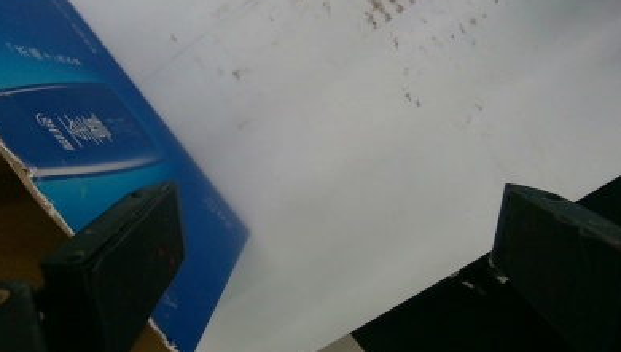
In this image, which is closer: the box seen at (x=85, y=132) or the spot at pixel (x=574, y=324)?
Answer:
The spot at pixel (x=574, y=324).
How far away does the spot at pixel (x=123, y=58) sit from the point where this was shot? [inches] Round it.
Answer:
11in.
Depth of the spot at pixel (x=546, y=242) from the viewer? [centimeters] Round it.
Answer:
8cm.
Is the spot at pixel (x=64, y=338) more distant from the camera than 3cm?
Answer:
Yes.
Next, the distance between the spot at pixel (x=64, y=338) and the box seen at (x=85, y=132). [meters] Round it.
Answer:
0.16m.
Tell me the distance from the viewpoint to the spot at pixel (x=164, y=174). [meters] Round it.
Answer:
0.24m.
